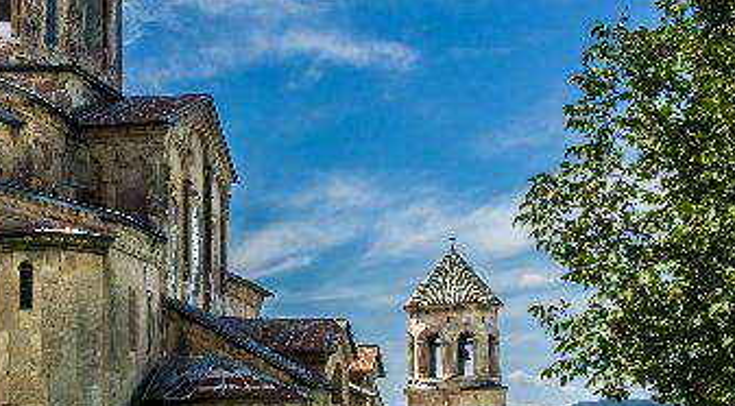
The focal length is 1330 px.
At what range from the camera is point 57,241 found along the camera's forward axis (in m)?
24.3

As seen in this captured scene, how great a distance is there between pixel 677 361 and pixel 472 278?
32796 mm

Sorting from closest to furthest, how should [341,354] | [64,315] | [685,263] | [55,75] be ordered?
[685,263]
[64,315]
[55,75]
[341,354]

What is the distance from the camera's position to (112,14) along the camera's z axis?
1290 inches

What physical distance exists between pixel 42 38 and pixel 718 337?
19932 mm

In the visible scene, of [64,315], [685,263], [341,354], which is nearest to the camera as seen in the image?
[685,263]

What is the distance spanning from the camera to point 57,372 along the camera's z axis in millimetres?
24278

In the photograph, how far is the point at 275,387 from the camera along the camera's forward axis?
88.4 ft

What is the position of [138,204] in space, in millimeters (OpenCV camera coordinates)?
(-5293, 33, 30362)

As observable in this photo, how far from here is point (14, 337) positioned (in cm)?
2426

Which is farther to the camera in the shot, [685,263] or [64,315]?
[64,315]

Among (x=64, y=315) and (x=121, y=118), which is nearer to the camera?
(x=64, y=315)

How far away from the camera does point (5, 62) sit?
29892 mm

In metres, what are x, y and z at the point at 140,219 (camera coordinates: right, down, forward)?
(-5.23, 0.38, 30.29)

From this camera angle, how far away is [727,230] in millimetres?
13983

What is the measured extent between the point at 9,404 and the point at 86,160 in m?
7.91

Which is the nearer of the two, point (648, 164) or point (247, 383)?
point (648, 164)

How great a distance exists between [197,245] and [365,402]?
1162 cm

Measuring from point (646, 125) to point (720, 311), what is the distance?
274 centimetres

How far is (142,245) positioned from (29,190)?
9.61 feet

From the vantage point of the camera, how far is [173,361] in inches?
1129

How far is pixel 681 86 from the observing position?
1584 cm

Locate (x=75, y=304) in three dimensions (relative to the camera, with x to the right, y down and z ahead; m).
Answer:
(-5.45, 1.90, 24.47)
